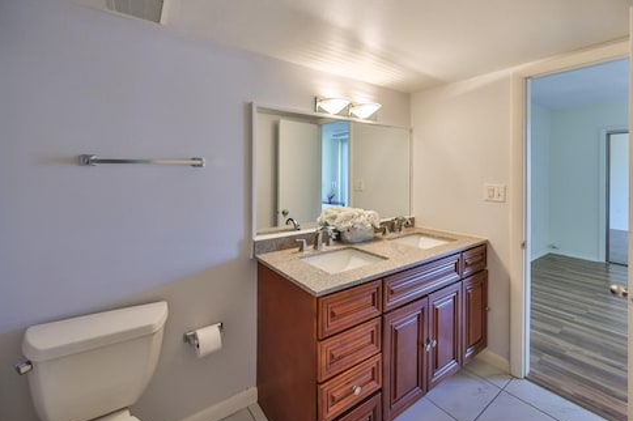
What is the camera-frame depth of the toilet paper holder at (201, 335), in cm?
149.3
